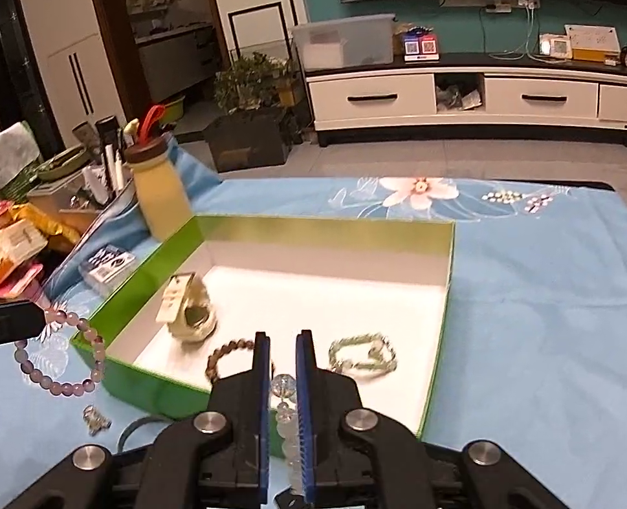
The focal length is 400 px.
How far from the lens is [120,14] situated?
2.193 m

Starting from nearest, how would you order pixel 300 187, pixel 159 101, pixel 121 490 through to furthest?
pixel 121 490
pixel 300 187
pixel 159 101

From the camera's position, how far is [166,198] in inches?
20.38

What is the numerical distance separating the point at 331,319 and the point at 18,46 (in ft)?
12.933

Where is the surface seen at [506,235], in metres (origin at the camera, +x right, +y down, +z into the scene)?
(0.225, -0.020, 0.423)

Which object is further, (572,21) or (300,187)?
(572,21)

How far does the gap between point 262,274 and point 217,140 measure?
160.5 cm

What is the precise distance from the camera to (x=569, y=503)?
0.585 ft

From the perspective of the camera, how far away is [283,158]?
1.888 metres

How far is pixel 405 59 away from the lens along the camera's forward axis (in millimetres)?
1663

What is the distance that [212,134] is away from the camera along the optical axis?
185.7cm

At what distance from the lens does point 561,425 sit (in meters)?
0.227

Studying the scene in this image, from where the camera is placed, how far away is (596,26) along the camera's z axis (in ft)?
4.731

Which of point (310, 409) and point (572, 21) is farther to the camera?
point (572, 21)

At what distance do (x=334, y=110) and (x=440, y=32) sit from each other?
28.94 inches

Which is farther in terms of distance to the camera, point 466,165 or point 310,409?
point 466,165

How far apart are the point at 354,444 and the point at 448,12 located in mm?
2166

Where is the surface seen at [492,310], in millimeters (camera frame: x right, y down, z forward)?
(163, 52, 335)

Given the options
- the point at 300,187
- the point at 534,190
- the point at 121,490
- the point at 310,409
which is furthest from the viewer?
the point at 300,187

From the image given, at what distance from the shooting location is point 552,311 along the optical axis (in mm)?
317

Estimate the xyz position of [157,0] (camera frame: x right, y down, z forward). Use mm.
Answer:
(-1611, -2695, 3353)

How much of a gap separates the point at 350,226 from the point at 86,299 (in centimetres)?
34.4

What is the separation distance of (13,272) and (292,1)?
6.492 ft
